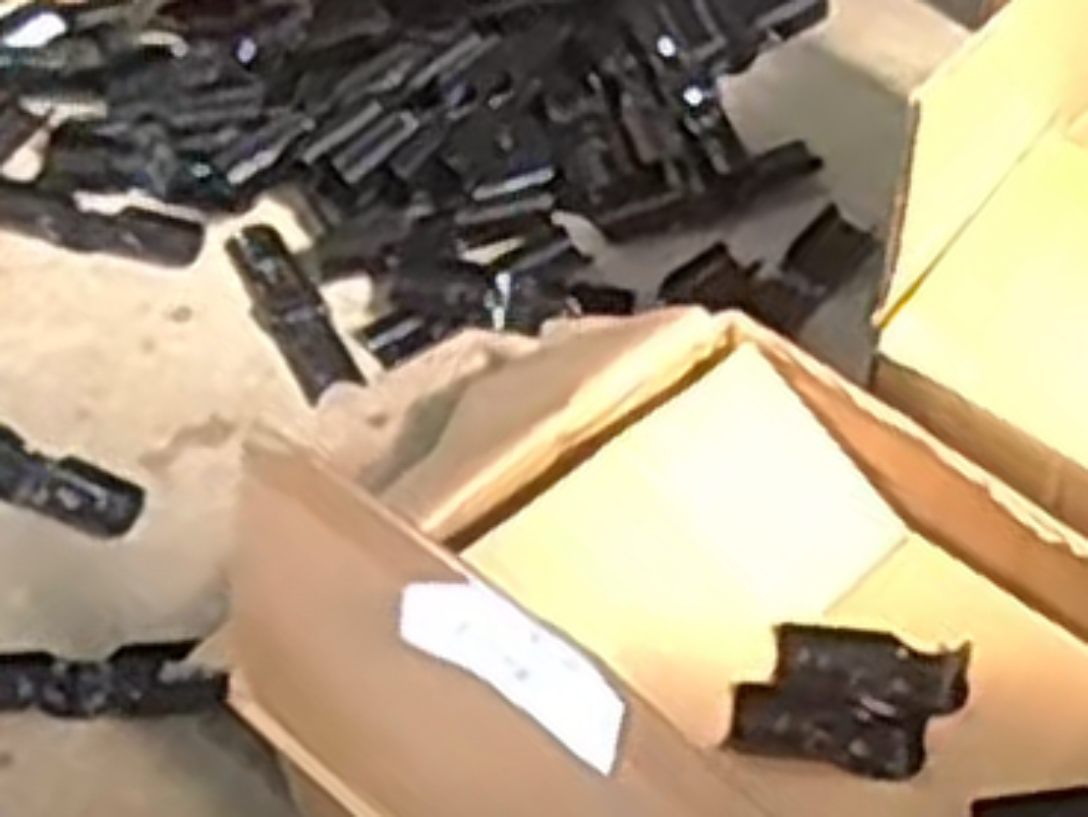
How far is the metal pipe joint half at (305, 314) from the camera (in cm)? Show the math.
Opposite edges: (246, 223), (335, 394)
Physical span ≈ 10.5 cm
Apparent span = sqrt((335 - 246)^2 + (394 - 223)^2) = 193 px
Focal length ≈ 1990 px
Depth = focal length * physical span / apparent span = 1990 * 10.5 / 193 = 108.3 cm
